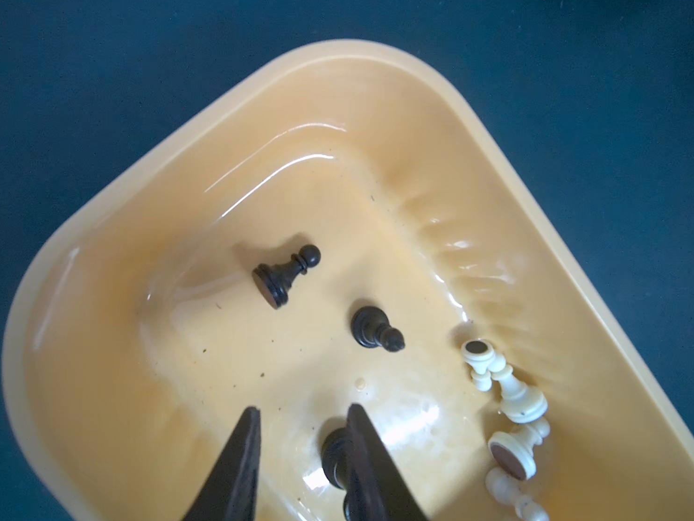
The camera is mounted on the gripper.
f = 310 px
Relative to the camera, the spot at pixel (295, 150) sits at a depth of 0.148 metres.
A straight line from the spot at pixel (431, 72) to the spot at pixel (638, 212) would be 0.186 metres long.
Taking depth into account, the spot at pixel (414, 30) and the spot at pixel (295, 150) are 0.090 metres apart.
From where the picture was taken, the spot at pixel (479, 211) is about 0.126 metres away.
The spot at pixel (638, 212) lies at roughly 0.214 metres from the camera.
Going straight from the spot at pixel (479, 211) to the spot at pixel (579, 136) covers 0.122 metres.
Measured from the camera, the spot at pixel (414, 30) is 0.169 metres away.
